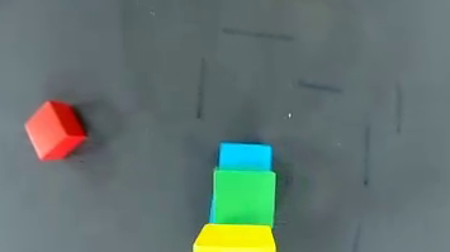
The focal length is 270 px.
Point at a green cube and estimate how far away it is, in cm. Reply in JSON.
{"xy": [242, 191], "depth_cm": 12.9}
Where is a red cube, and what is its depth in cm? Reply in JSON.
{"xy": [53, 128], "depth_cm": 14.3}
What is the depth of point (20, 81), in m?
0.164
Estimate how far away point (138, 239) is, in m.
0.183
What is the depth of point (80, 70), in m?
0.171
